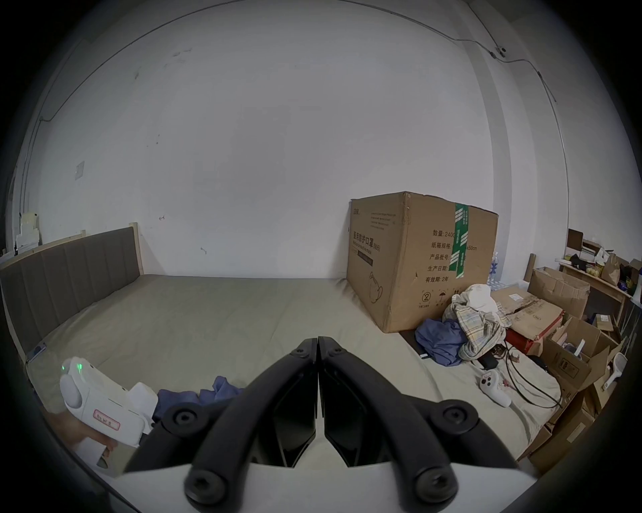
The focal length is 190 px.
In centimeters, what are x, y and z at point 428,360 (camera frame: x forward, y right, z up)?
(46.9, 33.1, -32.0)

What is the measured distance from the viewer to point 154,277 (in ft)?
3.21

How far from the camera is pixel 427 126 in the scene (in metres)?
1.04

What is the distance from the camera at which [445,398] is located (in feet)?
1.05

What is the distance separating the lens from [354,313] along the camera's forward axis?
2.568ft

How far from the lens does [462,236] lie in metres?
0.58

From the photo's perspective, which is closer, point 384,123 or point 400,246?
point 400,246

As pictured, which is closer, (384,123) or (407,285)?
(407,285)

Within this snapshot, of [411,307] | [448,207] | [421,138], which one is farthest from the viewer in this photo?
[421,138]

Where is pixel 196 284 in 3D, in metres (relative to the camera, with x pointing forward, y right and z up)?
(0.944, -0.722, -0.160)

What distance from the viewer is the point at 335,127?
995 mm

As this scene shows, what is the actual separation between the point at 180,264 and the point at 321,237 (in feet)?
3.19

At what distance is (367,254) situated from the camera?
0.85 metres

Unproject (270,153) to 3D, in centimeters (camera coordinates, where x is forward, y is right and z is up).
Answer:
(99.1, -30.1, 61.4)

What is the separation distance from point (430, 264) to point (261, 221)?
0.92 metres

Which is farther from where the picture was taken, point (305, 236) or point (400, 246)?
point (305, 236)

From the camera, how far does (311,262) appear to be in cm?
118.4

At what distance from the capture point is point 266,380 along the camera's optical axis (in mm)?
64

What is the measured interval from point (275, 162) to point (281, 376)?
45.21 inches

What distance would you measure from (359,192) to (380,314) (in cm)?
75.0

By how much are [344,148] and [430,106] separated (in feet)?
2.83

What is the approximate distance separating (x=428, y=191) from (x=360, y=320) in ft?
3.42

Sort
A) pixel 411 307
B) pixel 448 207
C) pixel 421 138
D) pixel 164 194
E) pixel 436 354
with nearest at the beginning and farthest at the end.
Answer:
pixel 436 354 → pixel 448 207 → pixel 411 307 → pixel 164 194 → pixel 421 138
